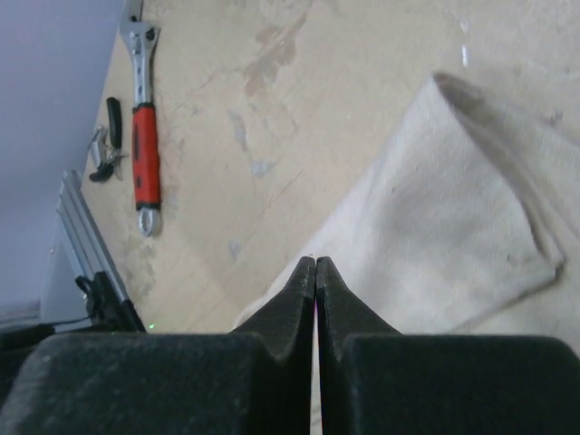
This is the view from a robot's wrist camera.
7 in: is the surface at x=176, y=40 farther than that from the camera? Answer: yes
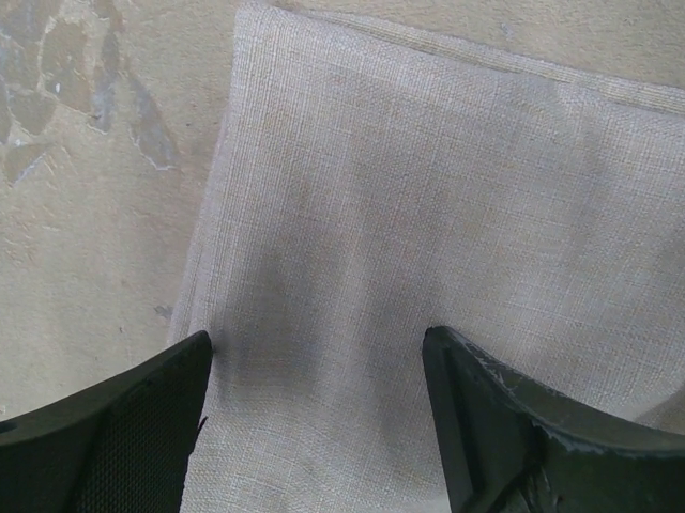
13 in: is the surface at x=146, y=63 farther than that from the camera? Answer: no
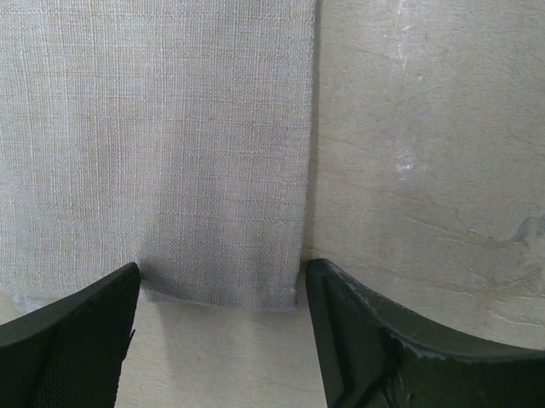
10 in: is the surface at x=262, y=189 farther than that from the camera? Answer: no
